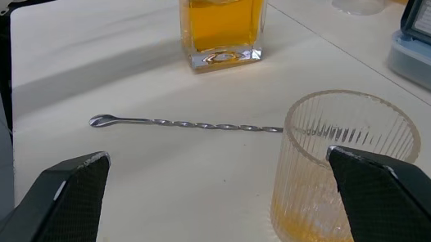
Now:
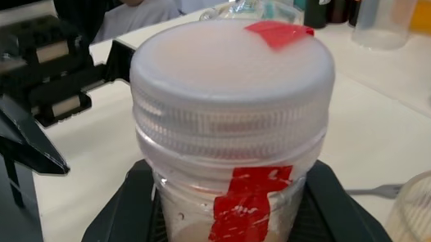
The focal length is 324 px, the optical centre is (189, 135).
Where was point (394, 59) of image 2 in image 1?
[367, 23]
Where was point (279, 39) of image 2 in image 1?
moved
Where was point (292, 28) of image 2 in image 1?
moved
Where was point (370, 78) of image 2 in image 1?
[339, 38]
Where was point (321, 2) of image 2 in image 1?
out of view
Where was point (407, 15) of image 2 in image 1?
out of view
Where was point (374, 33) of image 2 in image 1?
out of view
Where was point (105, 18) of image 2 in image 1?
out of view
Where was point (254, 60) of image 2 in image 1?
out of view
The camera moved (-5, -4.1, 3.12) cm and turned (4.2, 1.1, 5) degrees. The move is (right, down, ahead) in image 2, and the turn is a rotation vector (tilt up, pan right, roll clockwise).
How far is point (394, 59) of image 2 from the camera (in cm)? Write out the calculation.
In image 1: (367, 23)
Lens distortion: small
Corrected for the turn = (367, 23) rotated by (-4.2, -1.1, -5) degrees = (346, 36)
Shift in x = 346 - 394 = -48 px
Pixels from centre = 346 - 189 = 157 px
Depth = (focal length * move right - pixels from centre * move ahead) / shift = (324 * (-5) - 157 * 3.12) / (-48) = (-1620 - 489.84) / (-48) = -2109.84 / (-48) = 44.0 cm
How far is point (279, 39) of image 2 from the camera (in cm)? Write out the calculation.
In image 1: it moved, so can't triangulate
Estimated depth ~ 6.7 cm
